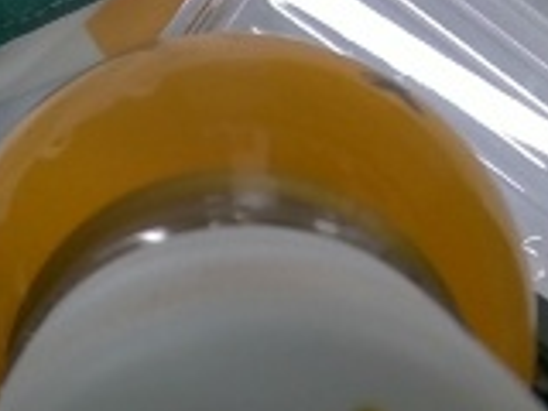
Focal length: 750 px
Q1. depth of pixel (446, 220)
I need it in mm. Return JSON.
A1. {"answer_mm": 82}

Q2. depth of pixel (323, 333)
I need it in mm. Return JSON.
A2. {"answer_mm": 53}

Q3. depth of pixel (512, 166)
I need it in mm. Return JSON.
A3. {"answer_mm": 255}

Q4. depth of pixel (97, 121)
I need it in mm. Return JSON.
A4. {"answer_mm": 75}

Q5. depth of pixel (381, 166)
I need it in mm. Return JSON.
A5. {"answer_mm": 80}

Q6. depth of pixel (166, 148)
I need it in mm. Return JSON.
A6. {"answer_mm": 75}

